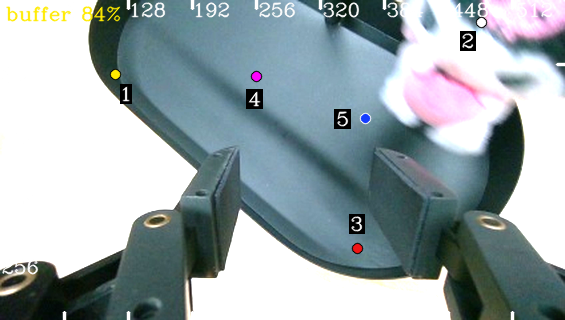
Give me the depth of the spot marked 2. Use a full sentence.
The estimated depth of the spot marked 2 from the camera is 83 mm.
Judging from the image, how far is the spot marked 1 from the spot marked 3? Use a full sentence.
From the spot marked 1 to the spot marked 3 it is 217 mm.
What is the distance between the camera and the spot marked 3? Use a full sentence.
The spot marked 3 lies at roughly 169 mm from the camera.
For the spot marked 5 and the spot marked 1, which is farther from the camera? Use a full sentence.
Between the spot marked 5 and the spot marked 1, the greater distance from the camera belongs to the spot marked 1.
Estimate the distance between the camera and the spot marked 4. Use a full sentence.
Measured from the camera, the spot marked 4 is 208 mm away.
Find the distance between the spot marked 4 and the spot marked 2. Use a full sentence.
The vector from the spot marked 4 to the spot marked 2 has a length of 148 mm.
